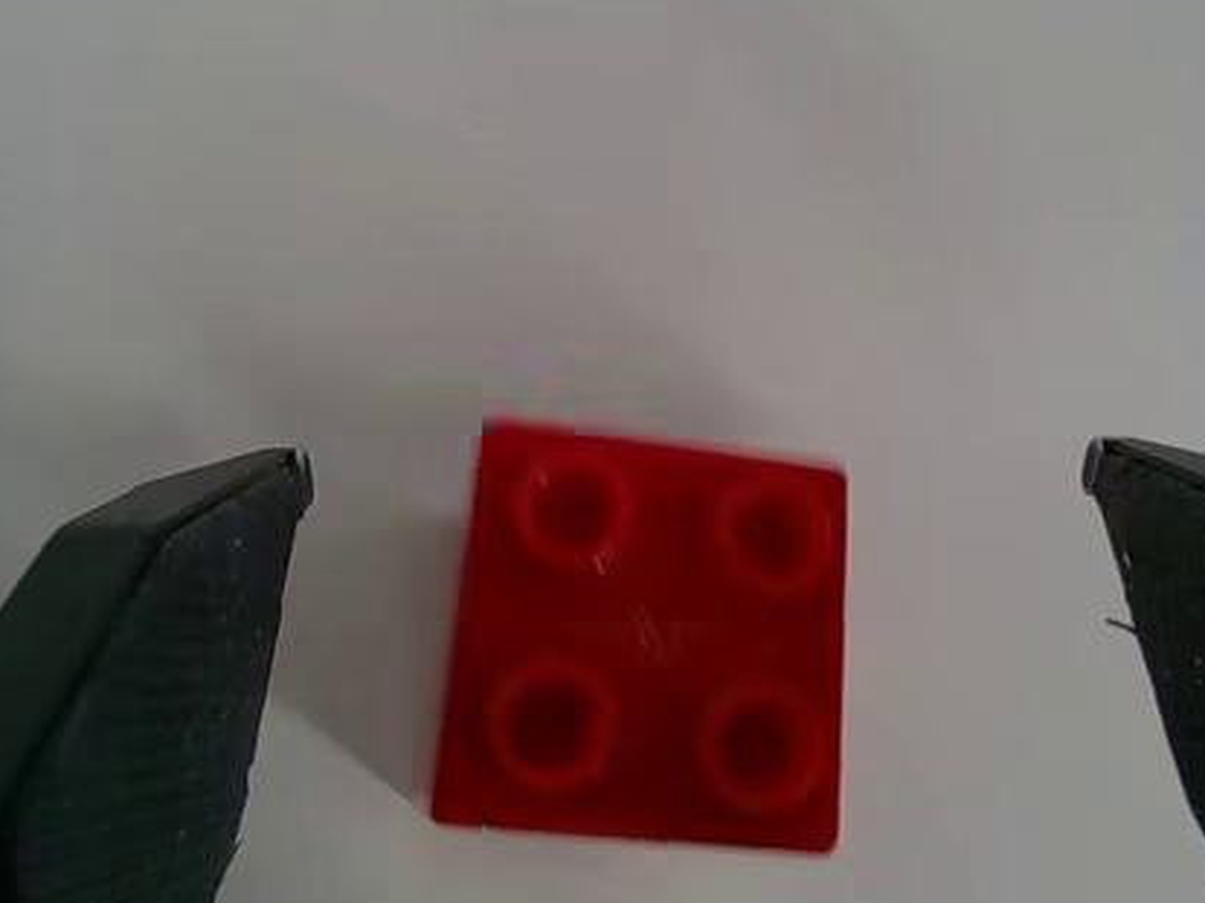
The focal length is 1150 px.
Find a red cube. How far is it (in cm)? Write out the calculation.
Position in the image: (648, 631)
Endpoints: (632, 838), (666, 442)
Apparent size = √((666 - 632)² + (838 - 442)²) = 397 px
Real size ≈ 3.3 cm
Depth = focal length × real size / apparent size = 1150 × 3.3 / 397 = 9.6 cm
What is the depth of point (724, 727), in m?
0.09
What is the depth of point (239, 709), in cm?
8.6
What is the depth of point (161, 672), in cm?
7.2
